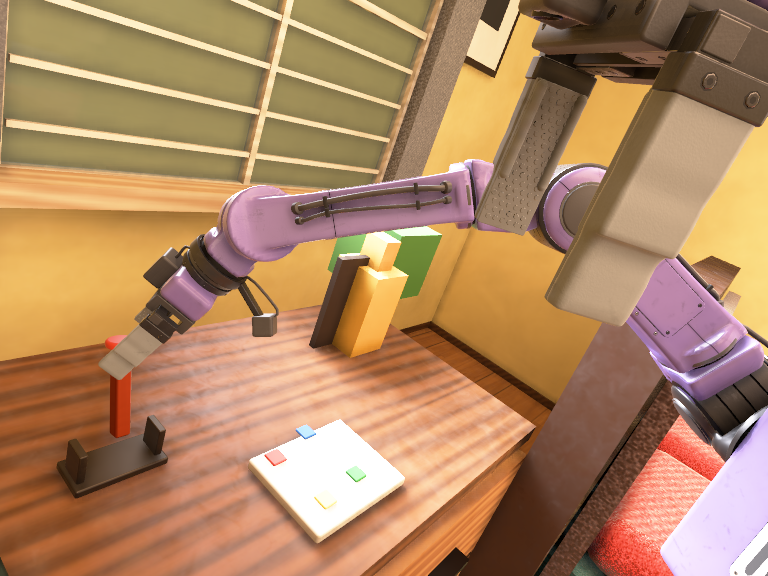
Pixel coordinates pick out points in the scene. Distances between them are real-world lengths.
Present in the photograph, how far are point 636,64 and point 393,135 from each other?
6.822 ft

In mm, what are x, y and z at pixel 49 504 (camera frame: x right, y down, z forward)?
(-398, 258, 601)

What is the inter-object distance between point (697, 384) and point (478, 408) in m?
0.63

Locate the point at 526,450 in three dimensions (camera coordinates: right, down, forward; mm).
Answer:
(729, 831, 2581)

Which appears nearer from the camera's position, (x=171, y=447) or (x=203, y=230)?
(x=171, y=447)

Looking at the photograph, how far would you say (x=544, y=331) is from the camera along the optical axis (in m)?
3.04

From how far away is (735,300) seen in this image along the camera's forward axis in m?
2.06

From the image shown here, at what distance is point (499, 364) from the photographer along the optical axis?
10.655ft

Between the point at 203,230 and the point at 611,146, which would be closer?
the point at 203,230

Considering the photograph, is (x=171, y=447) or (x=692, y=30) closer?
(x=692, y=30)

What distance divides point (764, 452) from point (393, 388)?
70.1cm

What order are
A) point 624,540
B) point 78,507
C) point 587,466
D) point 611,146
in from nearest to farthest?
point 78,507, point 587,466, point 624,540, point 611,146

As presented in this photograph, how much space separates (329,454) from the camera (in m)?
0.81

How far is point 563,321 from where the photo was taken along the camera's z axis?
296.8cm

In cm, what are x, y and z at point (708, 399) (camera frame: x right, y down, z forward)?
(35.0, 12.0, 54.5)

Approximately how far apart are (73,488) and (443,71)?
199.4 cm

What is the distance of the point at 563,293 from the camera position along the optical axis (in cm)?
17.1

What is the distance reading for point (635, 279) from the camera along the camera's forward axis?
6.67 inches

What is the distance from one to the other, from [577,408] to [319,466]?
1.728 feet

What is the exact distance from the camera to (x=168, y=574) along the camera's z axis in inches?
22.61

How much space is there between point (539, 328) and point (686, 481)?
1.65m

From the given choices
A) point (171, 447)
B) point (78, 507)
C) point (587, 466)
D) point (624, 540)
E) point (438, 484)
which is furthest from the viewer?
point (624, 540)

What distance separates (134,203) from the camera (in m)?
1.36
